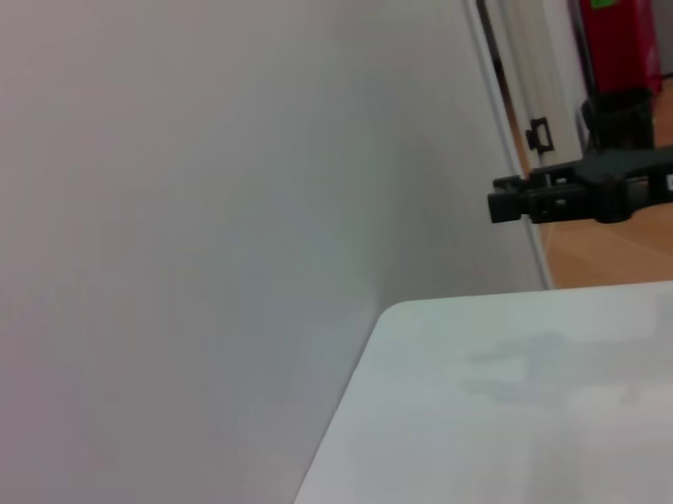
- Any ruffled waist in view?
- no
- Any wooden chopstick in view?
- no
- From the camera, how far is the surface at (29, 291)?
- 334 mm
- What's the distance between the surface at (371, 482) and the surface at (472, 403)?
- 104 mm
